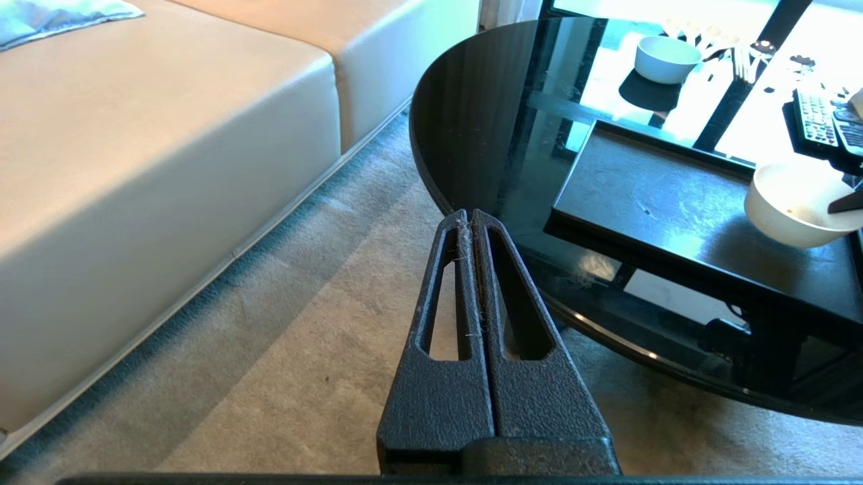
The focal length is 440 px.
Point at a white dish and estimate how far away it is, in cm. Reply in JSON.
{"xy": [666, 56], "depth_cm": 88.0}
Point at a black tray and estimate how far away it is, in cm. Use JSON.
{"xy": [648, 204], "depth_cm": 57.8}
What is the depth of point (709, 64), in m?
0.915
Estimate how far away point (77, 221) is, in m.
0.563
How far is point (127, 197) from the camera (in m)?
0.609
